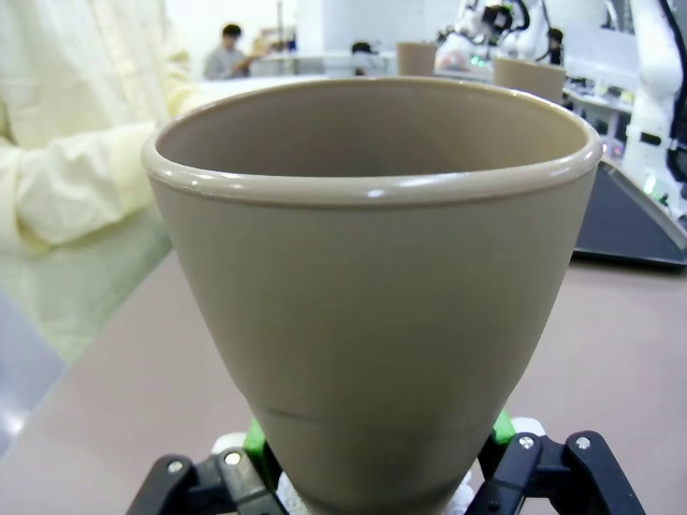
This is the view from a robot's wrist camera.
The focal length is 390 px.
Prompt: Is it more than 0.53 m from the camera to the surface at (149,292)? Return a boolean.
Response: False

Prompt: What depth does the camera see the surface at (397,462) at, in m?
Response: Approx. 0.078 m

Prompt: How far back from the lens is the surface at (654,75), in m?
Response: Approx. 0.549 m

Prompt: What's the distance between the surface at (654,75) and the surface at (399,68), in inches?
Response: Approx. 21.8 in

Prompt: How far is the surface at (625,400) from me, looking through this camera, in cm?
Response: Approx. 18.3 cm

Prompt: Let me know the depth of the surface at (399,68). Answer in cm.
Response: Approx. 70.0 cm

